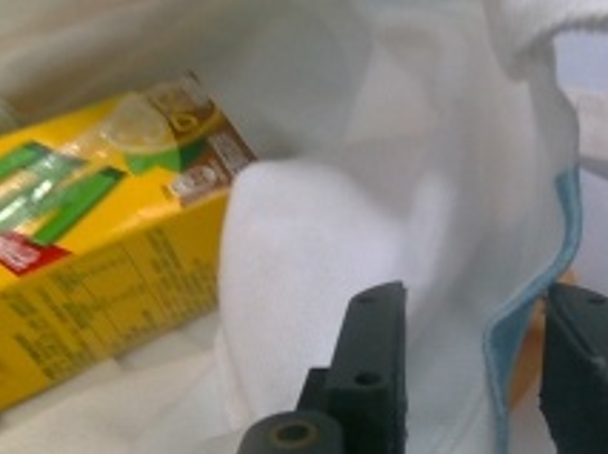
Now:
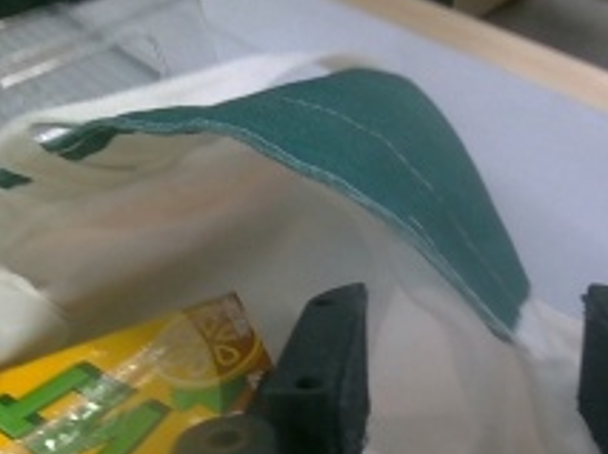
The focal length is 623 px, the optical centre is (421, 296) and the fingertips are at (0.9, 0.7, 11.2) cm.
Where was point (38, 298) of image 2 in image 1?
out of view
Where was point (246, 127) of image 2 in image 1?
out of view
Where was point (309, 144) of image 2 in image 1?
out of view
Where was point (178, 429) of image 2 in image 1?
[135, 190]
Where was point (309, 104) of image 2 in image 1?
out of view
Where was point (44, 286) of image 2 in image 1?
out of view
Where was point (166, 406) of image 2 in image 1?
[121, 171]
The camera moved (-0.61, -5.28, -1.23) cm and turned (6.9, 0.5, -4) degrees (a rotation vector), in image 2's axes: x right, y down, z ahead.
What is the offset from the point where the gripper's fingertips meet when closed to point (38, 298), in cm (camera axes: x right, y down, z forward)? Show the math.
Match in image 1: out of view, so can't triangulate
Depth ≈ 21.3 cm
Right of the camera = (x − centre x) × depth / focal length = (38 − 421) × 21.3 / 623 = -13.1 cm
Down from the camera = (y − centre y) × depth / focal length = (298 − 296) × 21.3 / 623 = 0.1 cm
From the fingertips = (right, down, depth) − fingertips = (-13.1, 0.1, 21.3) − (0.9, 0.7, 11.2) = (-14.0, -0.6, 10.1) cm
Between the fingers? no
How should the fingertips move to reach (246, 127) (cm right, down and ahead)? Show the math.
Match in image 1: out of view, so can't triangulate
Depth ≈ 14.0 cm
Right of the camera = (x − centre x) × depth / focal length = (246 − 421) × 14.0 / 623 = -3.9 cm
Down from the camera = (y − centre y) × depth / focal length = (127 − 296) × 14.0 / 623 = -3.8 cm
From the fingertips = (right, down, depth) − fingertips = (-3.9, -3.8, 14.0) − (0.9, 0.7, 11.2) = (-4.8, -4.5, 2.8) cm
Between the fingers? no
